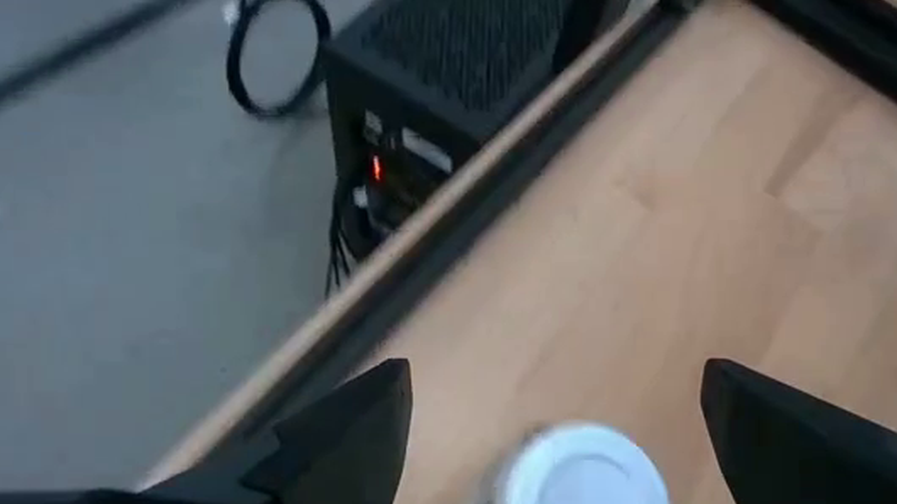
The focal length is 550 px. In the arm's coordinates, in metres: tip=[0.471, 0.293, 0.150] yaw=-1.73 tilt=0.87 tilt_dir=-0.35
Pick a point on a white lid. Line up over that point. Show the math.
White lid: pixel (586, 503)
Where the gripper would land: (459, 499)
Gap right in the image ≈ 0.019 m
Gap up in the image ≈ -0.015 m
Image right, in the arm's axes = (cos(yaw), sin(yaw)) = (cos(-1.73), sin(-1.73)) = (-0.159, -0.987)
Image up, in the arm's axes = (-sin(yaw), cos(yaw)) = (0.987, -0.159)
Move = gap right × image right + gap up × image up = 0.019 × (-0.159, -0.987) + (-0.015) × (0.987, -0.159) = (-0.018, -0.016) m
Goal = tip + move = (0.471, 0.293) + (-0.018, -0.016) = (0.453, 0.277) m
Distance to move = √((-0.018)² + (-0.016)²) = 0.024 m
Already lined up (within 0.02 m)? 0.024 ≥ 0.02, so no
